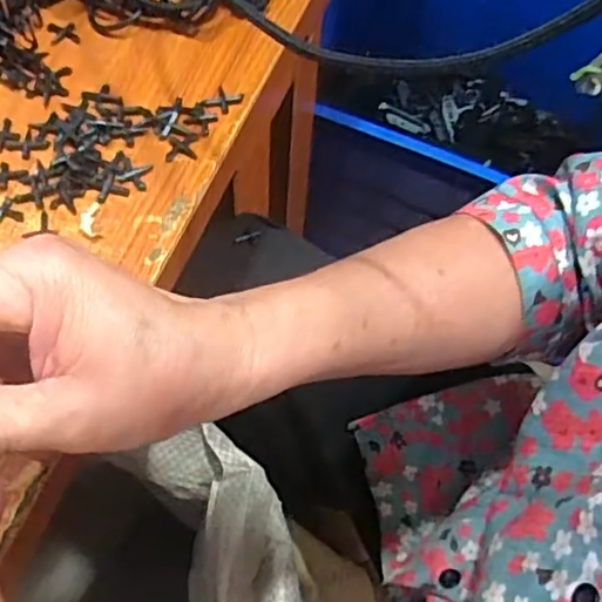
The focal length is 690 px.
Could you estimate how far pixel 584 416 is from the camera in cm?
32.8

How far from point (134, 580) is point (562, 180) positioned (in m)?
0.529

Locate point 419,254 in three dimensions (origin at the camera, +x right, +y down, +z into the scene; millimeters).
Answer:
(55, -22, 321)

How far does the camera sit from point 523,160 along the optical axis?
1.038 metres

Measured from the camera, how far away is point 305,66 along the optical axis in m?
0.753

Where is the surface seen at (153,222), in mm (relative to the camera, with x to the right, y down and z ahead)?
(-78, -42, 362)

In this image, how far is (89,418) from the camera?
221 mm

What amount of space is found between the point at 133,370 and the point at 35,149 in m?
0.211

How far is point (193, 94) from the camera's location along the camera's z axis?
0.411 m

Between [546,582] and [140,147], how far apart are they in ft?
0.970

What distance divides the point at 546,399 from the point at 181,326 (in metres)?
0.195

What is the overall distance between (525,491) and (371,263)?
0.452 ft

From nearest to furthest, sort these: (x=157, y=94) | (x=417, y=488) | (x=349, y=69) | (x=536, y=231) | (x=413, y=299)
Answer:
(x=413, y=299), (x=536, y=231), (x=157, y=94), (x=417, y=488), (x=349, y=69)

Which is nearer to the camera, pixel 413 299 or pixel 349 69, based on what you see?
pixel 413 299

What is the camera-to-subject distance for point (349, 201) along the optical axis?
3.079 feet

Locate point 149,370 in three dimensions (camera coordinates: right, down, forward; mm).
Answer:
(-51, 23, 229)

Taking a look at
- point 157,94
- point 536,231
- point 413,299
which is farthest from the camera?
point 157,94

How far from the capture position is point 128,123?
394 mm

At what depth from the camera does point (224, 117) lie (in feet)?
1.319

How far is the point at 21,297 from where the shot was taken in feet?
0.699

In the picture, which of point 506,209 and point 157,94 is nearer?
point 506,209

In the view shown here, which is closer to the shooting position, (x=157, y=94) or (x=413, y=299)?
(x=413, y=299)

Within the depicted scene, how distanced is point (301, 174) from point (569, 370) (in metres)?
0.610
